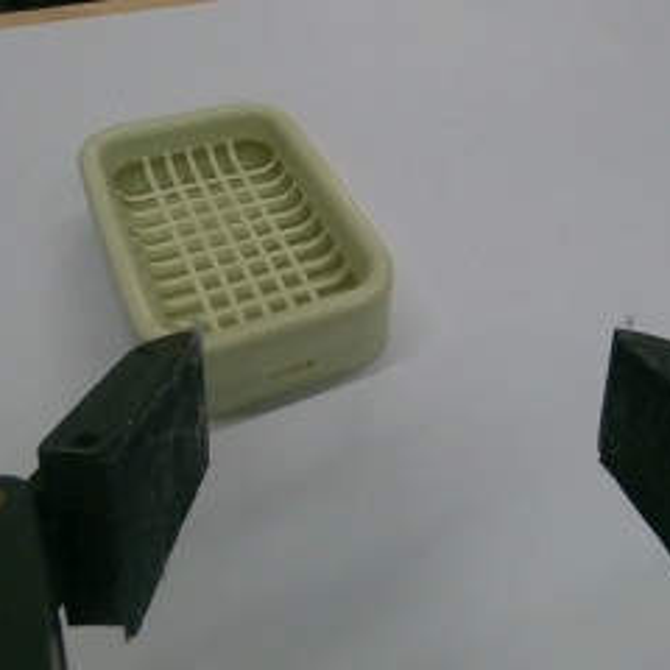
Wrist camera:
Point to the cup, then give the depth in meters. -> Cup not visible
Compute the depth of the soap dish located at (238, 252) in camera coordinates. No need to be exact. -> 0.22 m
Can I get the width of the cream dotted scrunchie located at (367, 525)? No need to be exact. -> Not in view
